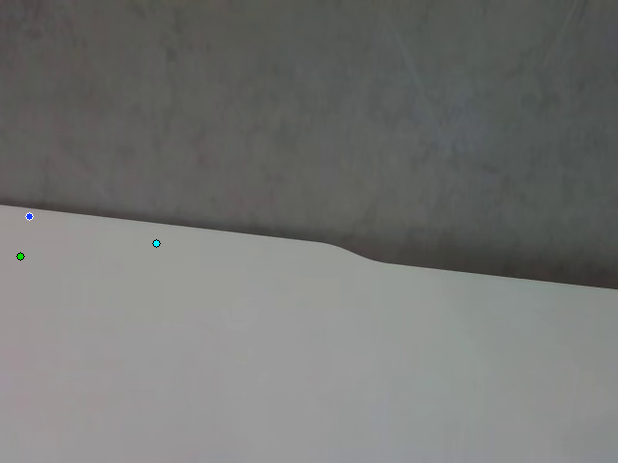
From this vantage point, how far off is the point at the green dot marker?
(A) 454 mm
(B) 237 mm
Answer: (A) 454 mm
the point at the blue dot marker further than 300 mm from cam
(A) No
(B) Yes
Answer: (B) Yes
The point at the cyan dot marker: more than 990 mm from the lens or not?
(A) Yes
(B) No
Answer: (B) No
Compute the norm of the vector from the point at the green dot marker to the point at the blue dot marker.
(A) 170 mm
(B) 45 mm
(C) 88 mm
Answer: (B) 45 mm
